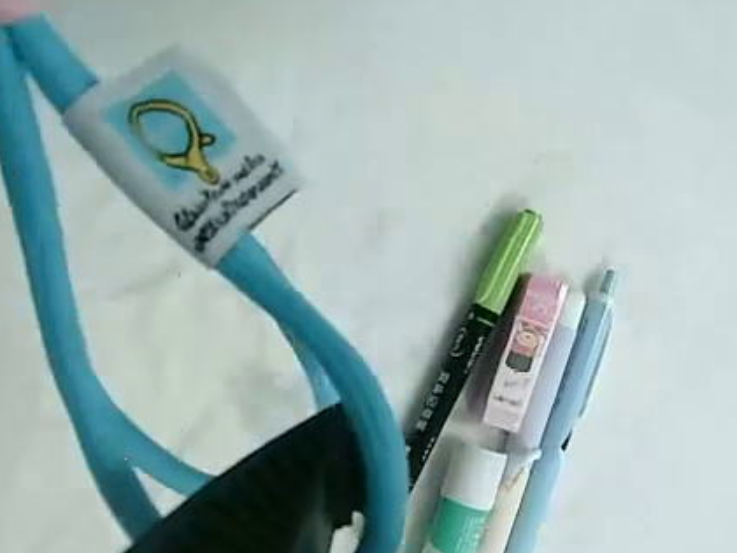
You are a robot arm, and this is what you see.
I want to know how far the stationery located at [509, 427] is from the camera. Give it in centimetres. Digits only.

28.3

How far are the stationery located at [509, 427] and the spot at [590, 430] from each other? Give it in centimetres. Digits only.

4.2

Work out how far the spot at [590, 430] is from the camera's viewpoint. Give it in centimetres. Digits only.

30.4

Work out how far the spot at [293, 364] is from the spot at [588, 102]. Give it in centimetres. Digits only.

15.0

Work out how far the spot at [293, 364] is from the camera's viewpoint. Give it in centimetres. Digits only.

28.4

distance camera the spot at [672, 455]
Give it in centimetres. Digits only.

31.0

